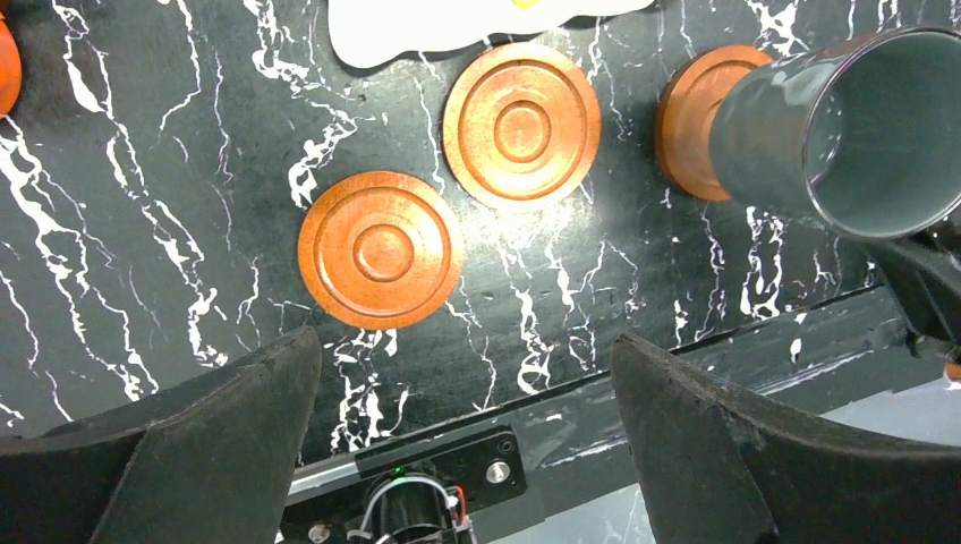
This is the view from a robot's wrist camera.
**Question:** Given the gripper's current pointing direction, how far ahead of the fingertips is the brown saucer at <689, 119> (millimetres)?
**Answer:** around 226 mm

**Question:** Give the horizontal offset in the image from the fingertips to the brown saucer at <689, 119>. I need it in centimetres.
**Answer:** 15.8 cm right

